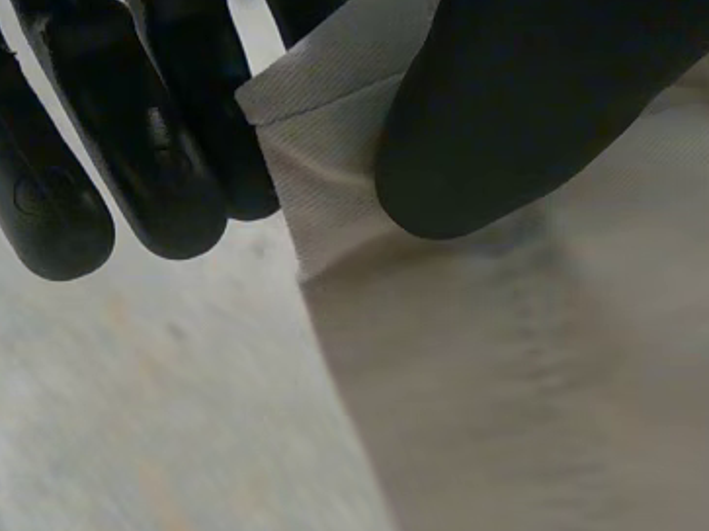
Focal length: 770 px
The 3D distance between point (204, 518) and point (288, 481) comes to 7.1 cm.
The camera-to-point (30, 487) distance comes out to 60.4 cm.
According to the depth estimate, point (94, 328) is 65.6 cm from the camera.
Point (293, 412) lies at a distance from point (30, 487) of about 22.7 cm.
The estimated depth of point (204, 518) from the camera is 58.4 cm.
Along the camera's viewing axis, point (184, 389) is 62.8 cm out.
